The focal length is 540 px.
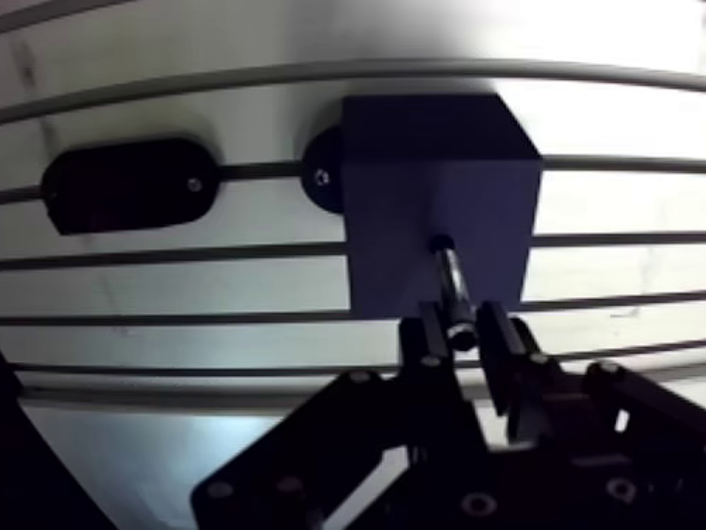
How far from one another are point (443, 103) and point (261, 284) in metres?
0.15

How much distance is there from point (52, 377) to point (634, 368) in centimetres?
44.9

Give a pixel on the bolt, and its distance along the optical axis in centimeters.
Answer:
(451, 282), 18.7 centimeters

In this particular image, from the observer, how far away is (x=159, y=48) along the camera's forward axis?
0.23 metres

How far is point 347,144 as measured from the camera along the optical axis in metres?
0.20

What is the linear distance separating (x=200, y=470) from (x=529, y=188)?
1.189 ft

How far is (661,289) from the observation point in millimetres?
315

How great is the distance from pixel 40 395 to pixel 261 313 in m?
0.22

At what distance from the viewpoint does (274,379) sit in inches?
14.39

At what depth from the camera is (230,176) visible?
276 millimetres

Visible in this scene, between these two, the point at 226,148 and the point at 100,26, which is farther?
the point at 226,148

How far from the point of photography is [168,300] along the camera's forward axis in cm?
32.1

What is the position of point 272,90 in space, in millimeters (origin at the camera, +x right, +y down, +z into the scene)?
(-38, -82, 243)

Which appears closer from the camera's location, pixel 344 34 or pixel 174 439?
pixel 344 34

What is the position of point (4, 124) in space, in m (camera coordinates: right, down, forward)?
(-0.192, -0.077, 0.246)

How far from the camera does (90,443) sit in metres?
0.40

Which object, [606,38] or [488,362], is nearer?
[488,362]

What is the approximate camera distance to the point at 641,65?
8.93 inches
